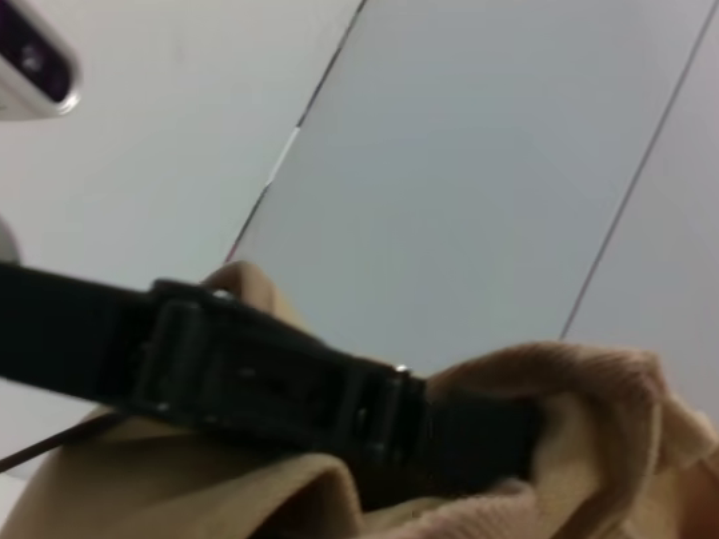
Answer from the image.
Which is at a greater distance from the camera, pixel 123,87 or pixel 258,155?
1: pixel 123,87 2: pixel 258,155
Answer: 2
pixel 454,32 further than 190 cm from cam
1: No 2: Yes
Answer: 1
what depth is pixel 362,183 at
1: 142.7 cm 2: 46.2 cm 3: 81.2 cm
Answer: 3
Is the distance from the camera to pixel 182,182 smaller than the distance from the camera to pixel 32,132?
1: Yes 2: No
Answer: 2
How far is pixel 76,188 from me, looking through this camera?
1: 222.1 cm 2: 44.5 cm 3: 130.0 cm 4: 76.1 cm
Answer: 4
